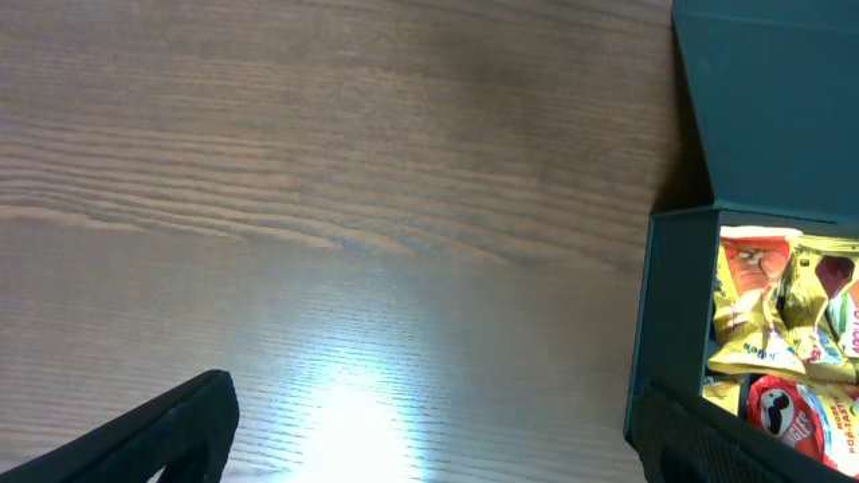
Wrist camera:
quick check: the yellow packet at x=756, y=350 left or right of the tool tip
right
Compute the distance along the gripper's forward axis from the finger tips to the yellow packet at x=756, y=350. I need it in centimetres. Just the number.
17.0
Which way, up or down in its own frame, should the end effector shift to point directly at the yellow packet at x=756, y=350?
down
